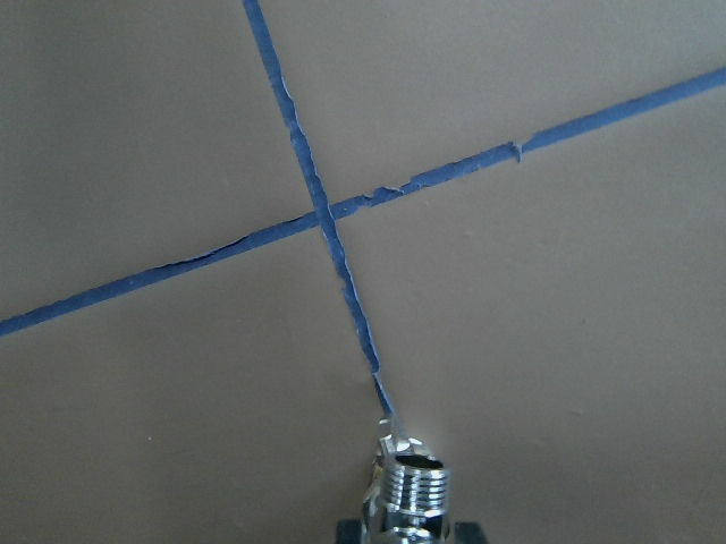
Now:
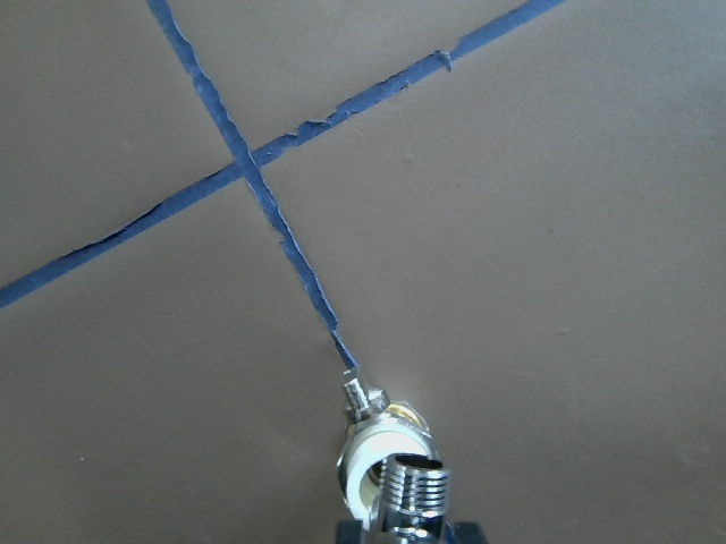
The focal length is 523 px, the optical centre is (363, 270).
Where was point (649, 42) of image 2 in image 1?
[710, 165]
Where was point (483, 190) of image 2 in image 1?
[529, 275]
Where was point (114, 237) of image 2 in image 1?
[203, 259]
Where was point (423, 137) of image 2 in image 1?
[484, 218]
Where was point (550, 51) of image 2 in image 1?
[615, 158]
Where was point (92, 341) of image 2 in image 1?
[172, 343]
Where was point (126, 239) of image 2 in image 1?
[213, 263]
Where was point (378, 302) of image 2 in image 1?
[418, 355]
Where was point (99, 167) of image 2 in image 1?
[199, 196]
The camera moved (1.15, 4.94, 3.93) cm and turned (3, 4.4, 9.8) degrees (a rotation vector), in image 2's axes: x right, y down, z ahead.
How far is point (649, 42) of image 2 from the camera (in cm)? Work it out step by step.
In image 1: (710, 165)
Lens distortion: small
Corrected for the turn = (710, 165) rotated by (-3, -4.4, -9.8) degrees = (633, 146)
Shift in y = 146 - 42 = 104 px
Pixels from centre = 146 - 270 = -124 px
Depth = (focal length * move down - pixels from centre * move ahead) / shift = (523 * 4.94 - (-124) * 3.93) / 104 = (2583.62 - (-487.32)) / 104 = 3070.94 / 104 = 29.5 cm
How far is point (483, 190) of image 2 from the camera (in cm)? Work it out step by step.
In image 1: (529, 275)
Lens distortion: small
Corrected for the turn = (529, 275) rotated by (-3, -4.4, -9.8) degrees = (487, 278)
Shift in y = 278 - 190 = 88 px
Pixels from centre = 278 - 270 = 8 px
Depth = (focal length * move down - pixels from centre * move ahead) / shift = (523 * 4.94 - 8 * 3.93) / 88 = (2583.62 - 31.44) / 88 = 2552.18 / 88 = 29.0 cm
